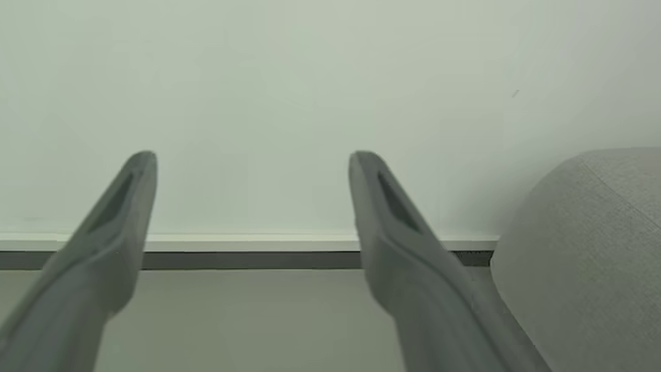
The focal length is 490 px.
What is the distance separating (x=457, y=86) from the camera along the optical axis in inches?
28.16

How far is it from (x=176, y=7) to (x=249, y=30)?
95 mm

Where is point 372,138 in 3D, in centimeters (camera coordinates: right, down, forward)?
(6.1, -7.2, 72.3)

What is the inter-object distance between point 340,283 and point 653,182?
1.485ft

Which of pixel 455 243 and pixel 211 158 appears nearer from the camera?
pixel 211 158

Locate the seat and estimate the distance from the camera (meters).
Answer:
(657,288), 0.536 meters

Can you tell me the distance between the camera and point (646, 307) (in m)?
0.539

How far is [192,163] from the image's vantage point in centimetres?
66.8

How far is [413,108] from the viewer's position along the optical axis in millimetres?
716

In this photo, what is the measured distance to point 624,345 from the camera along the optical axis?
55.5cm

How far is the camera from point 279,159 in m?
0.705

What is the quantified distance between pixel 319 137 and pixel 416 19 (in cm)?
20.5

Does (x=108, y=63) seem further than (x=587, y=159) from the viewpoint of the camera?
No

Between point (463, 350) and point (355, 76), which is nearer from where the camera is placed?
point (463, 350)

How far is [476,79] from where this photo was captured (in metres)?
0.716

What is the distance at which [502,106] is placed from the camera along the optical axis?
75.7 cm

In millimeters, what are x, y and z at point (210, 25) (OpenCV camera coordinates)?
(-146, -199, 568)

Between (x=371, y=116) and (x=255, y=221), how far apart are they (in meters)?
0.241
